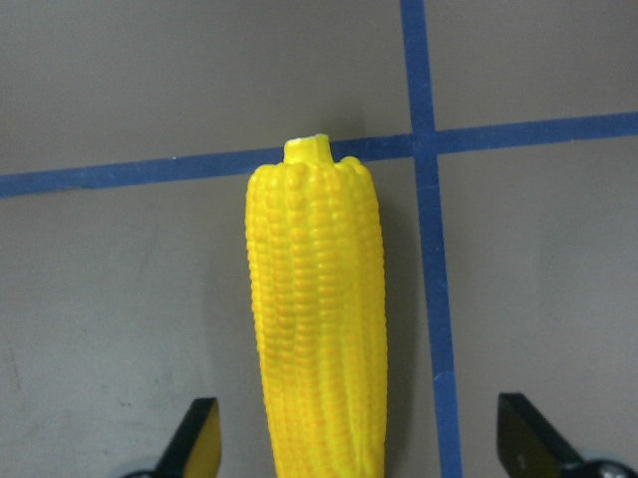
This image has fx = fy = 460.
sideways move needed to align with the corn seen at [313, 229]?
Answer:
left: 0.015 m
